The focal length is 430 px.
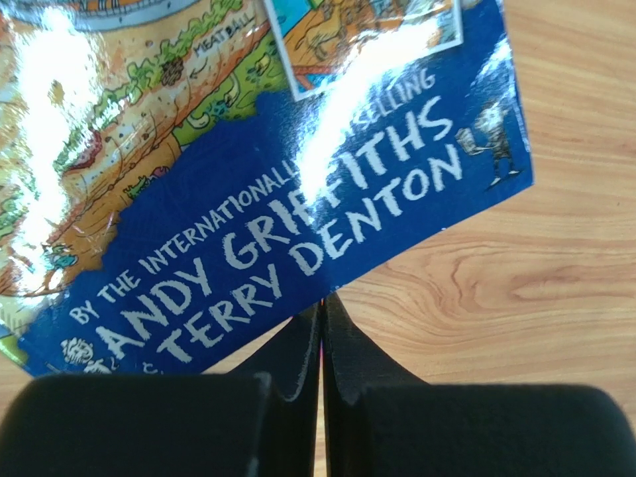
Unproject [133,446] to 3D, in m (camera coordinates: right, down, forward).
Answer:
(-0.013, 0.015, 0.031)

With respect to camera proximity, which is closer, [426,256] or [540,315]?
[426,256]

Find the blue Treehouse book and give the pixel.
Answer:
(233, 189)

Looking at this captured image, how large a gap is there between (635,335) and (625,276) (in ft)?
0.181

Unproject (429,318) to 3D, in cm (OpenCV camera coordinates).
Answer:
(5.7, 4.1, 21.6)

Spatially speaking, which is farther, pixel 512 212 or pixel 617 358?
pixel 617 358

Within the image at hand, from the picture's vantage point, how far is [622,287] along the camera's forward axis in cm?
25.7

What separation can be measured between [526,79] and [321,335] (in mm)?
150

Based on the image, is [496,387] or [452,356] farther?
[452,356]

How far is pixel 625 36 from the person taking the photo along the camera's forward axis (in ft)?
0.630

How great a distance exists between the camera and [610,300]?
258 mm

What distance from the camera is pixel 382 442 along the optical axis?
3.1 centimetres

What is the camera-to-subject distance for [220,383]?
1.33 inches

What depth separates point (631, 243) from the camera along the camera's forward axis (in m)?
0.245

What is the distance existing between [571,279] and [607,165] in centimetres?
6.5

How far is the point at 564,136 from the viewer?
201 millimetres

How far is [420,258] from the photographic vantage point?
0.201 m

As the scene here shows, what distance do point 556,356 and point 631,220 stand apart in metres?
0.092
